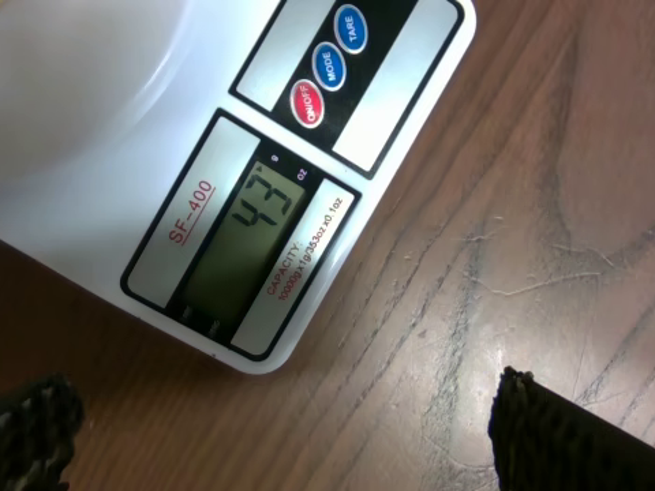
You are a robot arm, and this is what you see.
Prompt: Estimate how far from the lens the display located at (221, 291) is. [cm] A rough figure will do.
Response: 15 cm

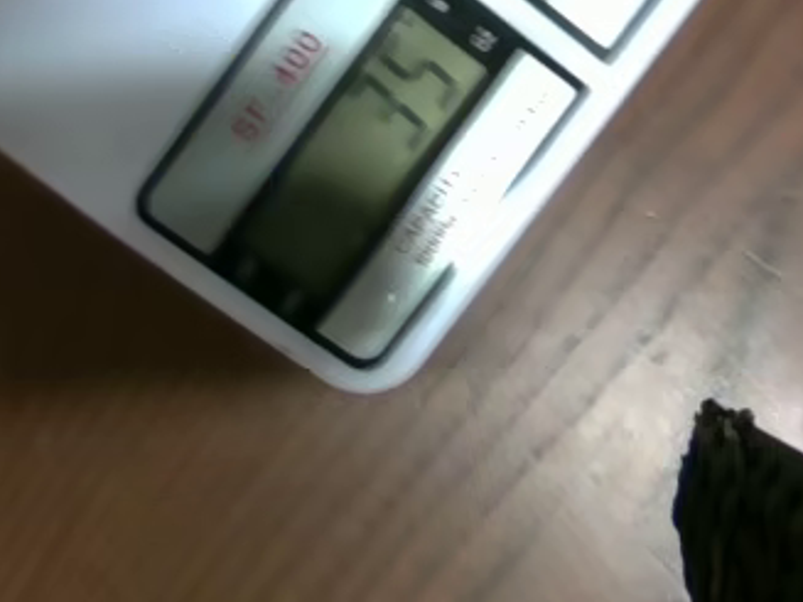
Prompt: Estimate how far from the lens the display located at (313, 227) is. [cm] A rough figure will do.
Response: 15 cm

